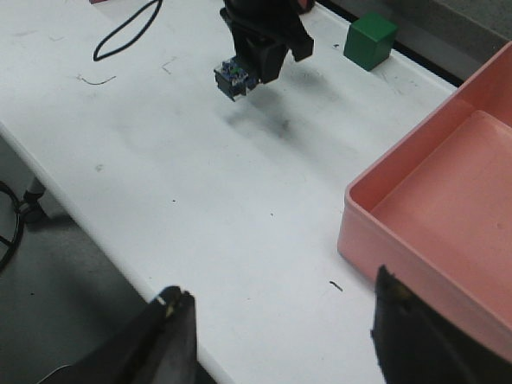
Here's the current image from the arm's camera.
**Question:** Which way, and how far, should the hand shift sideways to be centered on the pink bin at x=452, y=209, in millimetres?
**Answer:** right by 192

**Question:** Report the distance the pink bin at x=452, y=209 lies ahead of the fingertips along the gripper's heading. I need it in millimetres.
**Answer:** 342

